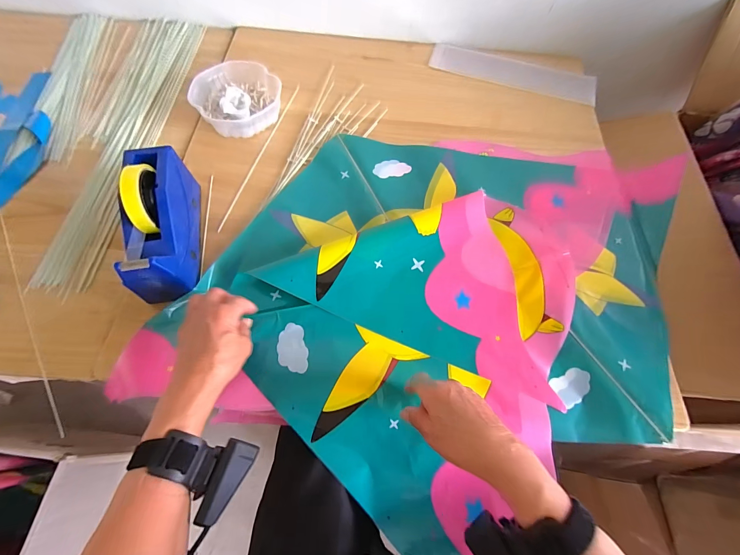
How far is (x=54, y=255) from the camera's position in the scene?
495 mm

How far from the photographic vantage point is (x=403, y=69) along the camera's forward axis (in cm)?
70.5

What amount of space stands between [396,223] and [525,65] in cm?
53.1

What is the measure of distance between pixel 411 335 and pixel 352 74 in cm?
57.0

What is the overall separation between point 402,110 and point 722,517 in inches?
33.46

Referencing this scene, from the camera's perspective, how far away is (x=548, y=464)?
39.8cm

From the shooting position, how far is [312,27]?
29.77 inches

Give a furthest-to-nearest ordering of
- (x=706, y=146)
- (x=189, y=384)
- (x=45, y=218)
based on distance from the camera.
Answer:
(x=706, y=146)
(x=45, y=218)
(x=189, y=384)

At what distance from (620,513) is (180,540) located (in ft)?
2.726

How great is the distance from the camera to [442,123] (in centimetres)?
65.1

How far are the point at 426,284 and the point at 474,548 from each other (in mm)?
300

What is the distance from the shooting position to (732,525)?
18.94 inches

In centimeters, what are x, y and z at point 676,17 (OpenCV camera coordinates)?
(62.9, -53.3, 67.1)

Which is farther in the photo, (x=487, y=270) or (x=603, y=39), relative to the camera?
(x=603, y=39)

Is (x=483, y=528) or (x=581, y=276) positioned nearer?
(x=483, y=528)

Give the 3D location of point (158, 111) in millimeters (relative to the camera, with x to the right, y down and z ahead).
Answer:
(-412, -324, 639)

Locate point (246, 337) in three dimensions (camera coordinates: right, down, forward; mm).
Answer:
(-140, 68, 371)

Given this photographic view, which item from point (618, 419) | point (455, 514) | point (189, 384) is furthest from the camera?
point (618, 419)

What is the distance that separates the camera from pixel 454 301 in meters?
0.478

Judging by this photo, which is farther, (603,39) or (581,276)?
(603,39)

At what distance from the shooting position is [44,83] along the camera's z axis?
65.2 centimetres

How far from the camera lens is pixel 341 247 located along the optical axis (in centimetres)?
47.4

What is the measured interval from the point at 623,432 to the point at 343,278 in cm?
40.5
